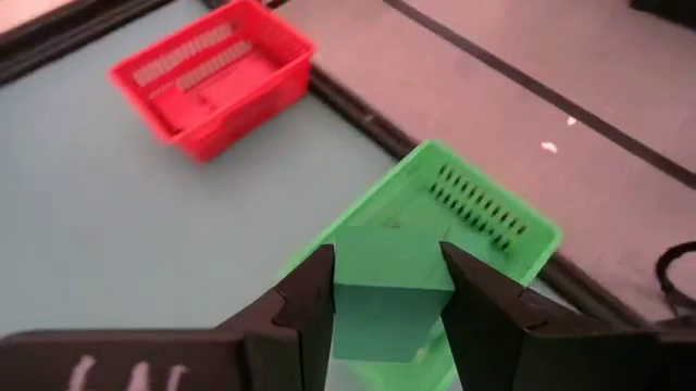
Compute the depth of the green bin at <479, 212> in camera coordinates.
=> 267 mm, roughly.
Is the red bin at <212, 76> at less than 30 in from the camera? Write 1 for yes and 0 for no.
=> 1
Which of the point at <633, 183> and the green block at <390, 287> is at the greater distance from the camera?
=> That's the point at <633, 183>.
